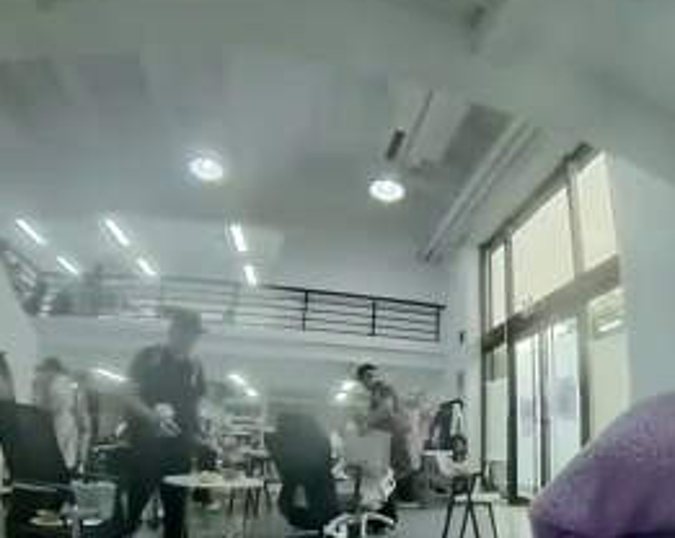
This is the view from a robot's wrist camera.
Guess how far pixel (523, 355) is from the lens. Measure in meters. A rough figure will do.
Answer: It's roughly 4.50 meters from the lens.
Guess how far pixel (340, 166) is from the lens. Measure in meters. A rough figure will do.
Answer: It's roughly 5.87 meters from the lens.
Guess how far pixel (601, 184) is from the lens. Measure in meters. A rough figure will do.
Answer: It's roughly 3.66 meters from the lens.
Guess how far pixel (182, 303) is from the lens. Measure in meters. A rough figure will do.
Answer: It's roughly 6.36 meters from the lens.
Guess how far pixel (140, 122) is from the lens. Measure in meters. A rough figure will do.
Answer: It's roughly 5.28 meters from the lens.
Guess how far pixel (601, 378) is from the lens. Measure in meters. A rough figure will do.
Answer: It's roughly 3.06 meters from the lens.
